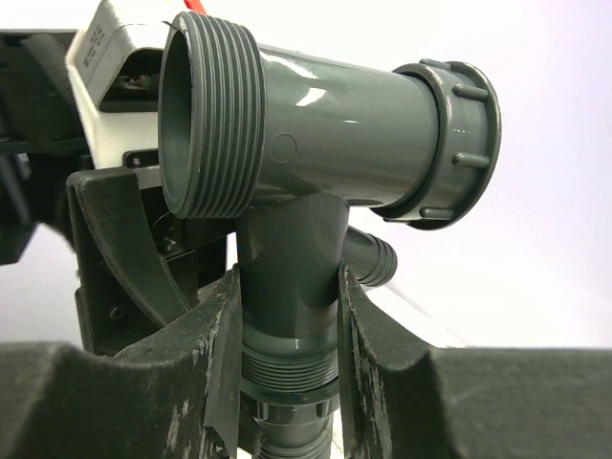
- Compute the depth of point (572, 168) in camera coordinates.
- 596 mm
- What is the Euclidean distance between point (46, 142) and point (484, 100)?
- 208 mm
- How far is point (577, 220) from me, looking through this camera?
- 603 mm
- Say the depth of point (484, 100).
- 136 mm
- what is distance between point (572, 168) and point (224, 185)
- 669 mm
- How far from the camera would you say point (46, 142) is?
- 192 mm
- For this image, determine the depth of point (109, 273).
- 150 mm
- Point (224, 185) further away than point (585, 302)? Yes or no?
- no
